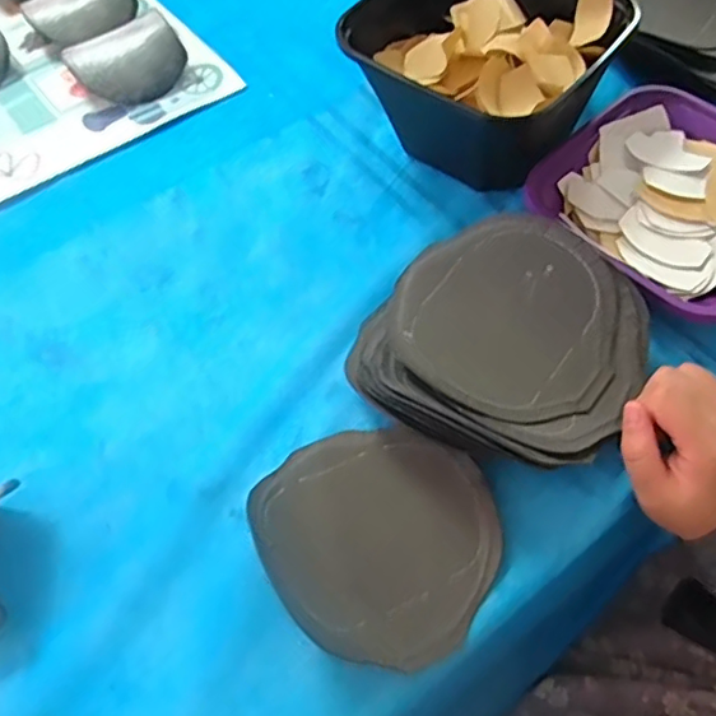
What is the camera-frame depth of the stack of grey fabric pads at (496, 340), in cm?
44.6
